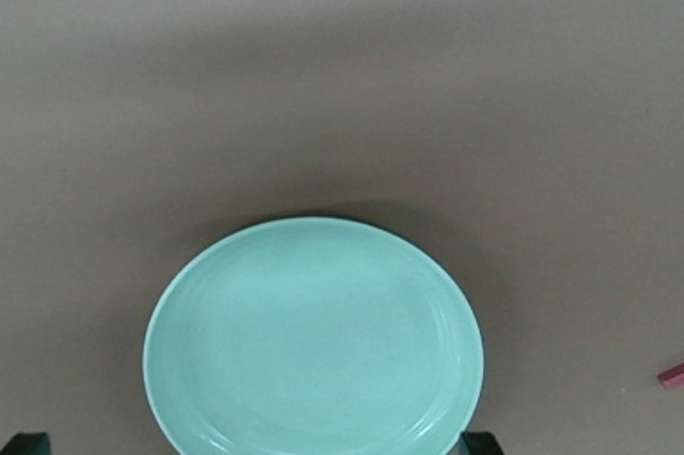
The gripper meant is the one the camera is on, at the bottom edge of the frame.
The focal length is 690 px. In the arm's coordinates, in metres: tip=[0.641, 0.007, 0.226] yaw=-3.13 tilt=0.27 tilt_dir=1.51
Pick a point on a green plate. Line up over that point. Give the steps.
Green plate: at (317, 352)
Where the gripper would land: (288, 152)
Gap right in the image ≈ 0.015 m
Gap up in the image ≈ -0.125 m
Image right, in the arm's axes = (cos(yaw), sin(yaw)) = (cos(-3.13), sin(-3.13)) = (-1.000, -0.012)
Image up, in the arm's axes = (-sin(yaw), cos(yaw)) = (0.012, -1.000)
Move = gap right × image right + gap up × image up = 0.015 × (-1.000, -0.012) + (-0.125) × (0.012, -1.000) = (-0.017, 0.125) m
New position = tip + move = (0.641, 0.007) + (-0.017, 0.125) = (0.624, 0.132) m
Length of the move = √((-0.017)² + 0.125²) = 0.126 m
Lined up already (within 0.02 m)? 0.126 ≥ 0.02, so no
